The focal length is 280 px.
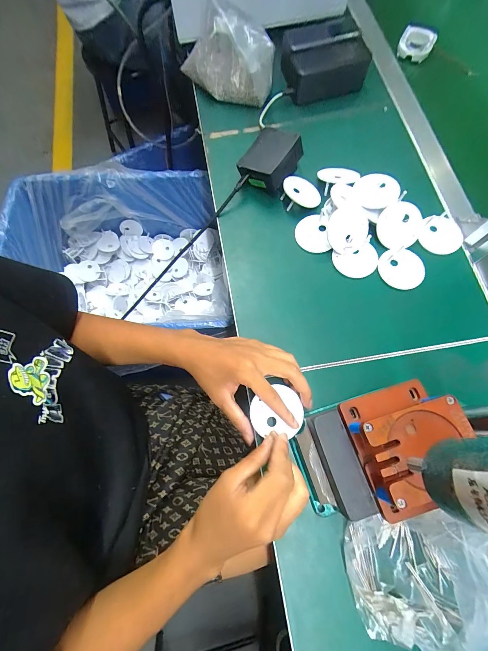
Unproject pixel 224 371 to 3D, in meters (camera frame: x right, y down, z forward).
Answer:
(-0.022, 0.054, 0.303)

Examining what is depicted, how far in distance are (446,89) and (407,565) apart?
81.1cm

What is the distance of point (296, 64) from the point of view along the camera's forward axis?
47.7 centimetres

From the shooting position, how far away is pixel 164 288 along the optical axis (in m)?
0.793

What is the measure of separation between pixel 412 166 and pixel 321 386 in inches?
17.80

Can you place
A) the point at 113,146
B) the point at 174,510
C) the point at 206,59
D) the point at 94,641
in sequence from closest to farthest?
1. the point at 94,641
2. the point at 174,510
3. the point at 206,59
4. the point at 113,146

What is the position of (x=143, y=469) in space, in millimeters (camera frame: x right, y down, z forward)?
(-156, 225, 403)

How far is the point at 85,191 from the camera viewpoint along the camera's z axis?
2.115 feet

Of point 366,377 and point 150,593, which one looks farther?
point 366,377

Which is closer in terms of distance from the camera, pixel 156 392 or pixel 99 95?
pixel 156 392

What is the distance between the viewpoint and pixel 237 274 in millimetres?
410

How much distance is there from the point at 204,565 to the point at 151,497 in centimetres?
18.2

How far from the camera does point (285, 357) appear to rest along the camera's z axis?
0.321m

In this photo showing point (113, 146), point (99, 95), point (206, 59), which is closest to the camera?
point (206, 59)

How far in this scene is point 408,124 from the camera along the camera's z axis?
513 millimetres

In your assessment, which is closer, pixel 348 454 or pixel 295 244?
pixel 348 454

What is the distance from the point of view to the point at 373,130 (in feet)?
1.700

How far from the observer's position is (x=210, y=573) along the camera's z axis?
252 millimetres

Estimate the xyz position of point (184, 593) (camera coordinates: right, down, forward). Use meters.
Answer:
(-0.060, 0.271, 0.253)

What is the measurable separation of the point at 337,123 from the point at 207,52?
234mm

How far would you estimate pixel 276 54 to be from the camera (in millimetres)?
519

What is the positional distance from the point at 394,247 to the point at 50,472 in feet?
1.611

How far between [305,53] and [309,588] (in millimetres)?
740
